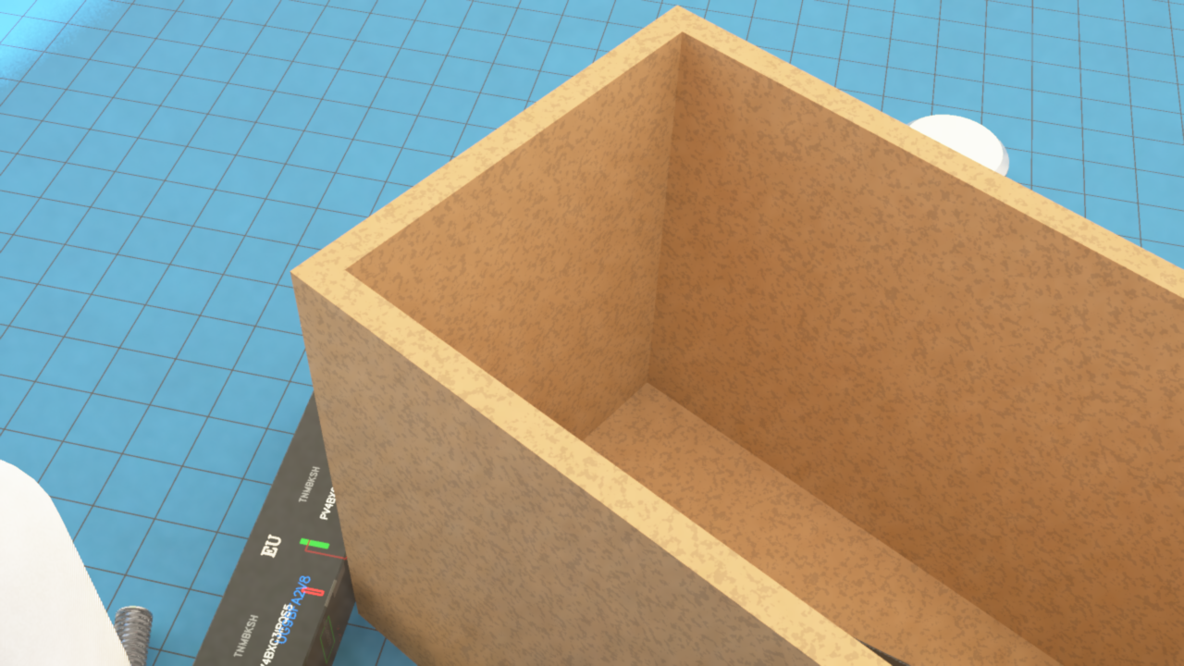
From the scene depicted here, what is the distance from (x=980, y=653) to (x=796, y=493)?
4.35 inches

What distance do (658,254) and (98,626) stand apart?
31.8cm

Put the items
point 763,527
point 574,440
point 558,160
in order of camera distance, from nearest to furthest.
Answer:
point 574,440 → point 558,160 → point 763,527

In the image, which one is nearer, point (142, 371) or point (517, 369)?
point (517, 369)

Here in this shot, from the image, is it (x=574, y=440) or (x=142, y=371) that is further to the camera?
(x=142, y=371)

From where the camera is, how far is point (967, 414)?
0.536 m

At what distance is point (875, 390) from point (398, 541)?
0.210 metres

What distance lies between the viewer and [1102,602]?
21.48 inches

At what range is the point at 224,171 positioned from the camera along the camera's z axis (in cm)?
78.3

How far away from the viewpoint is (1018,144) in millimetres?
822

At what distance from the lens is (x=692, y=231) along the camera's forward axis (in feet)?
1.930

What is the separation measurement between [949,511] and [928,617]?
2.15 inches

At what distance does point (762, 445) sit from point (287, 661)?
0.245m

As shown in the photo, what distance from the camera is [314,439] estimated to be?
60.8 cm

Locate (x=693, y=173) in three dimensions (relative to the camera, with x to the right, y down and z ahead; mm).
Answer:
(43, -68, 565)

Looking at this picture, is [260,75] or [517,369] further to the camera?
[260,75]

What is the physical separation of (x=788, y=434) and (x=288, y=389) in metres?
0.252

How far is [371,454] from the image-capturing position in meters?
0.474

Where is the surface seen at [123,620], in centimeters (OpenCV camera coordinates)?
(-19.9, 12.2, 56.9)

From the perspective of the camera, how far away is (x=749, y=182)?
545 mm

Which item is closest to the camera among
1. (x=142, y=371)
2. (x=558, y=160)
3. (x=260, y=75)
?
(x=558, y=160)

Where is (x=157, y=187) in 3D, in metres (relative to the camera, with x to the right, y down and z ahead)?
(-0.251, -0.084, 0.772)

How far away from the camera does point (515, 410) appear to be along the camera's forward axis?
0.396 metres
